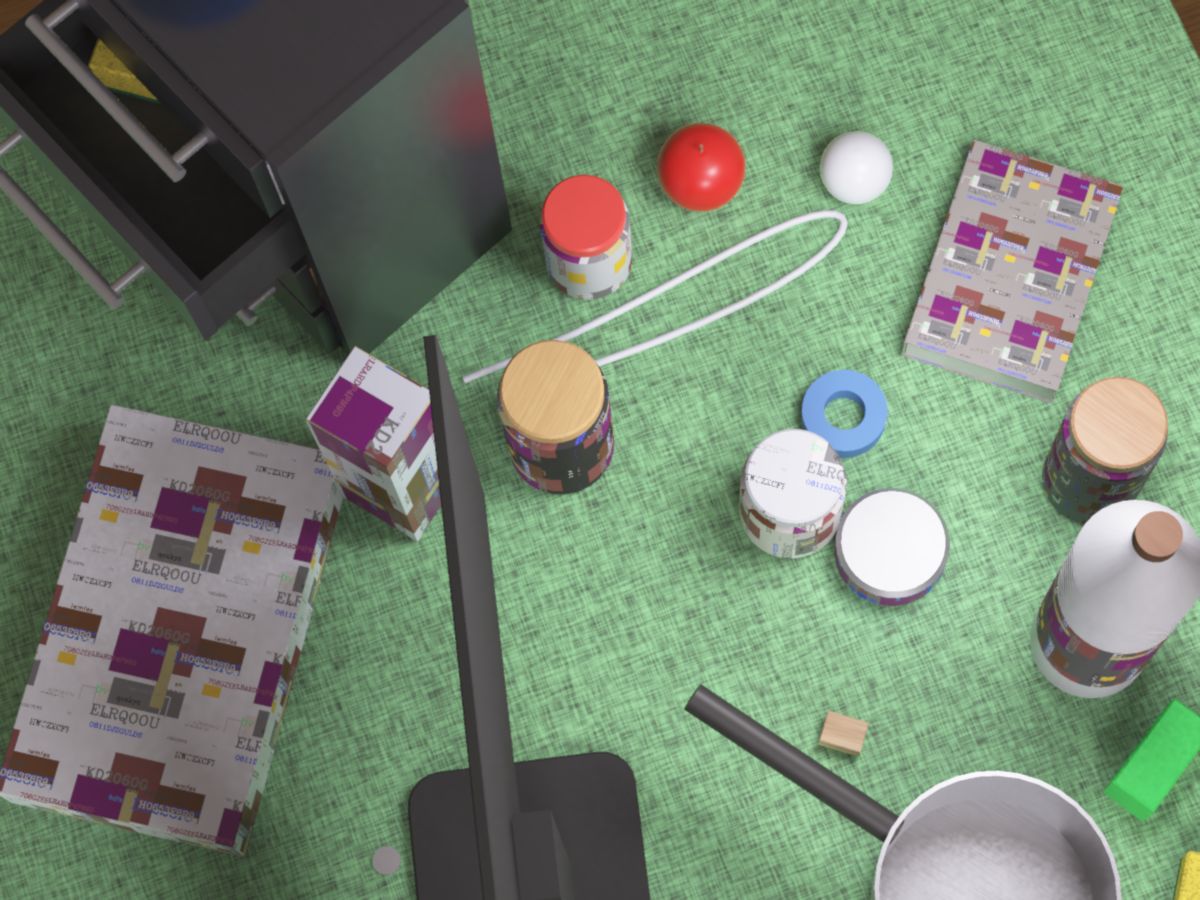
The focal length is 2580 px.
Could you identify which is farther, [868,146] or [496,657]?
[868,146]

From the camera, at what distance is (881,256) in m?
2.026

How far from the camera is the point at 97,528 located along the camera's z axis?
1.932m

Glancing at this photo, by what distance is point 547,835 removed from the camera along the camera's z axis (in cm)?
162.5

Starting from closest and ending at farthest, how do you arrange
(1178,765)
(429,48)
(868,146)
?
(429,48) < (1178,765) < (868,146)

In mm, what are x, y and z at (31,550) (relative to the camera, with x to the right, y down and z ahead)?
(-437, 77, 1984)

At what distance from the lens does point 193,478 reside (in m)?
1.940

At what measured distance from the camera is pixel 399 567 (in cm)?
196.8

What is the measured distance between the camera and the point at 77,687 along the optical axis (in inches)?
74.69

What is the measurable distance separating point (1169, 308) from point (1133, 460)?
232mm

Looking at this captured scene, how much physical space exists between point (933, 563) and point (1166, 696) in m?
0.199

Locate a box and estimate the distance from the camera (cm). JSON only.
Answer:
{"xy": [379, 442], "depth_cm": 178.6}

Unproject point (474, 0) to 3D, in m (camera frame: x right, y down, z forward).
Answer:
(-0.102, -0.367, 2.104)

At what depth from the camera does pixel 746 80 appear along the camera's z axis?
2.074 meters

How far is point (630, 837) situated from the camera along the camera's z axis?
1.892 m

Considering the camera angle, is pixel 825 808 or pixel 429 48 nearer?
pixel 429 48

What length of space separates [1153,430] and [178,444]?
28.38 inches

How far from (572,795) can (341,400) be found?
0.348 m

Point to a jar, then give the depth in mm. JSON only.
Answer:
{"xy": [586, 237], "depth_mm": 1930}
